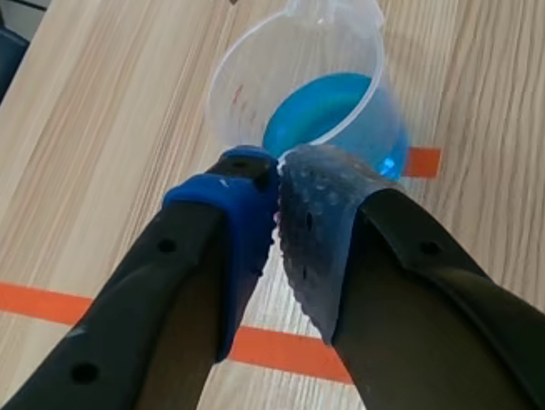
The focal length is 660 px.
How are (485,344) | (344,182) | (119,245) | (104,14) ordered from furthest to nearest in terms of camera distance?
1. (104,14)
2. (119,245)
3. (344,182)
4. (485,344)

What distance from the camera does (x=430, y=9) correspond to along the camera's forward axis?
1.360 feet

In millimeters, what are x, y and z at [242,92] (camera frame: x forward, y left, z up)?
(357, 17, 62)

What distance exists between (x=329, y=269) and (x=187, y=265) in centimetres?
3.3

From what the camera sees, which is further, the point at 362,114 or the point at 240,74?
the point at 240,74

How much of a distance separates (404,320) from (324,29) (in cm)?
27.8

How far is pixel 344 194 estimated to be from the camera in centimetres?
10.8

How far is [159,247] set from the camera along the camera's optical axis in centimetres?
9.0

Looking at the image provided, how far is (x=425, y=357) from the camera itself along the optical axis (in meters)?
0.086

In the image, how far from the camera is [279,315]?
1.174 ft

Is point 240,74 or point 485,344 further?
point 240,74

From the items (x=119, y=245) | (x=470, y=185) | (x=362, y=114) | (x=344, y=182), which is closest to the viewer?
(x=344, y=182)

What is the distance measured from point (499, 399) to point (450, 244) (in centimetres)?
2.8

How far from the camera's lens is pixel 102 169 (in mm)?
479

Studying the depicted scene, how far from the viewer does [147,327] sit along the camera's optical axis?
73 millimetres

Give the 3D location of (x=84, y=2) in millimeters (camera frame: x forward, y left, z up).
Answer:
(600, 178, 192)

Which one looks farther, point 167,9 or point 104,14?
point 104,14

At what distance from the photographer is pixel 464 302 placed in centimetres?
7.9

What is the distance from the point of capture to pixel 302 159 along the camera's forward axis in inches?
4.93

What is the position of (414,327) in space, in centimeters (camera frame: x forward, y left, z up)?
(8.8, -1.8, -1.6)

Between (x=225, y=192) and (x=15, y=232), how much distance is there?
0.429 meters

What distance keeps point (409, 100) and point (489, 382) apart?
0.331 meters

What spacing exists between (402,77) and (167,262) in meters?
0.337
